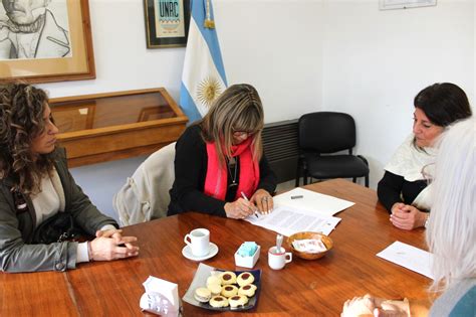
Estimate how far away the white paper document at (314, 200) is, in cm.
184.7
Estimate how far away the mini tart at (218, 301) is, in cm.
113.5
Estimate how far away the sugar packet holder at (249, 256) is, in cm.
134.3
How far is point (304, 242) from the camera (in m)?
1.454
